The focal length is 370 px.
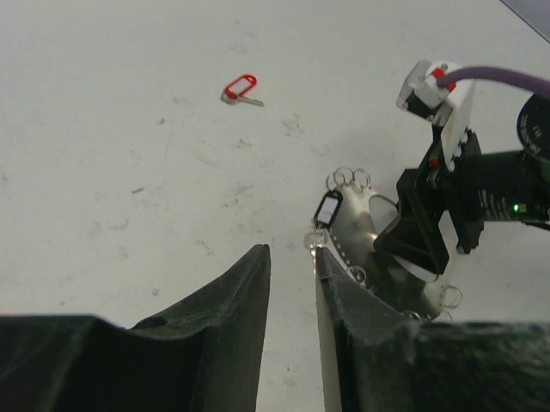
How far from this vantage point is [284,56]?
516mm

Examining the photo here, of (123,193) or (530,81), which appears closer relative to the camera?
(530,81)

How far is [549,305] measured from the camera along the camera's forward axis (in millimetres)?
381

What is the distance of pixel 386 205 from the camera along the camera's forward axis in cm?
41.8

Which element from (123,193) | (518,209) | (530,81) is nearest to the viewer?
(530,81)

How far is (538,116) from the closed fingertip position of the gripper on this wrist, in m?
0.17

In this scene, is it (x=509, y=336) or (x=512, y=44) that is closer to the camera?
(x=509, y=336)

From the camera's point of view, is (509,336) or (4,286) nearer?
(509,336)

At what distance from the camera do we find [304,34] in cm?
54.2

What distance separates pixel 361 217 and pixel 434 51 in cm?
33.6

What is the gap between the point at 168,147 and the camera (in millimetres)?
424

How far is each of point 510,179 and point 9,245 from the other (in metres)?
0.43

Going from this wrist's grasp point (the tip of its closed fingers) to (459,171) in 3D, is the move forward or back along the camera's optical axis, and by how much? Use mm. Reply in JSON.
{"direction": "forward", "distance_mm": 133}

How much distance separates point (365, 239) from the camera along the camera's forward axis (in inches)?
15.53

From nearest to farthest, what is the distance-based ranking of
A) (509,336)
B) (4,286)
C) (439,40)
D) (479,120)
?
(509,336) → (4,286) → (479,120) → (439,40)

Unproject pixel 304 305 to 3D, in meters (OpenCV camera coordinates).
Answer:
(0.029, 0.095, 0.355)

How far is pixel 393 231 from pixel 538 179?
130mm

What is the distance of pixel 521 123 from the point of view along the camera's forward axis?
0.20m

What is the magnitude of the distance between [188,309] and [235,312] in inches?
0.42

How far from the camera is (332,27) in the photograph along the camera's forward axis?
55.7 cm

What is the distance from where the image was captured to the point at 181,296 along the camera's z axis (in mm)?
348

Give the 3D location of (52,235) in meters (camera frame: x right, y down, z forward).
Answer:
(-0.207, 0.028, 0.362)

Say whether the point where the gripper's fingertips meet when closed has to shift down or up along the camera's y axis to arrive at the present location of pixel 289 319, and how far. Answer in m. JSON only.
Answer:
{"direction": "down", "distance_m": 0.088}

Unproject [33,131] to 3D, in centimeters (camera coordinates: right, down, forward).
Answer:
(-25.5, -7.9, 41.3)

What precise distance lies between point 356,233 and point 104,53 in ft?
1.24

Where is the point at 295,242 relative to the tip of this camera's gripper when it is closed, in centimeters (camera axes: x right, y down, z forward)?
(1.5, 1.9, 23.5)

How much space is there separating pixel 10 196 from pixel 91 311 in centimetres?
14.4
